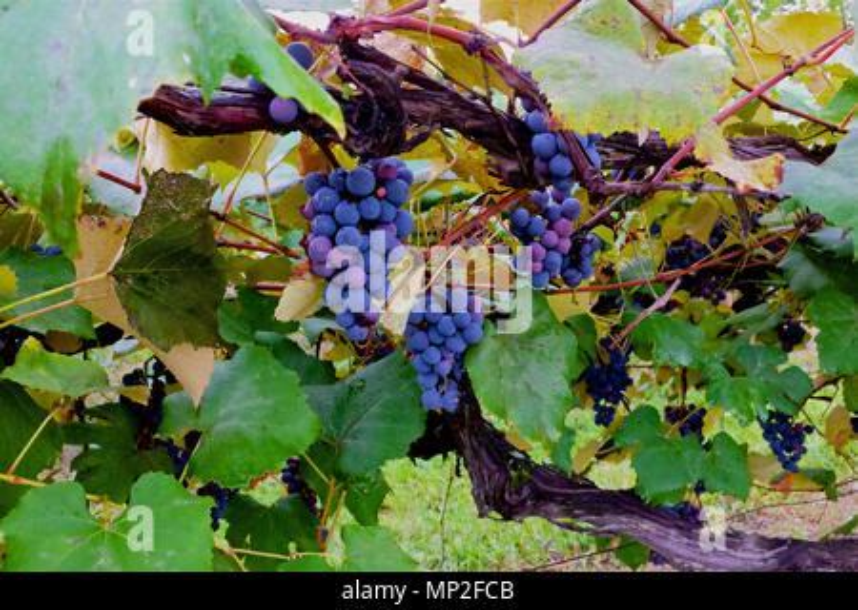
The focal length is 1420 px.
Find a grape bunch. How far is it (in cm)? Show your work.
Position in the image: (357, 237)
Edges: (349, 338), (367, 162)
Span in pixels = sqrt((367 - 349)**2 + (338 - 162)**2) = 177 px
True span ~ 12.5 cm
Distance = focal length * true span / span in pixels = 1420 * 12.5 / 177 = 100.3 cm
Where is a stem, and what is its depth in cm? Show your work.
Position in the image: (677, 271)
Edges: (551, 292), (794, 229)
Span in pixels = sqrt((794 - 551)**2 + (292 - 229)**2) = 251 px
True span ~ 26.1 cm
Distance = focal length * true span / span in pixels = 1420 * 26.1 / 251 = 147.7 cm
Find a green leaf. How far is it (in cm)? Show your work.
Position in the image: (172, 264)
Edges: (172, 174), (172, 345)
Span in pixels = 345 - 174 = 171 px
True span ~ 12.3 cm
Distance = focal length * true span / span in pixels = 1420 * 12.3 / 171 = 102.1 cm
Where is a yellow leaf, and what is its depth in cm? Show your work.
Position in the image: (111, 307)
Edges: (79, 220), (201, 397)
Span in pixels = sqrt((201 - 79)**2 + (397 - 220)**2) = 215 px
True span ~ 15.7 cm
Distance = focal length * true span / span in pixels = 1420 * 15.7 / 215 = 103.7 cm
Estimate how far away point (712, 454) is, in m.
1.446
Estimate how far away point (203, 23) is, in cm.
78.9
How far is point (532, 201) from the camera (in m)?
1.141
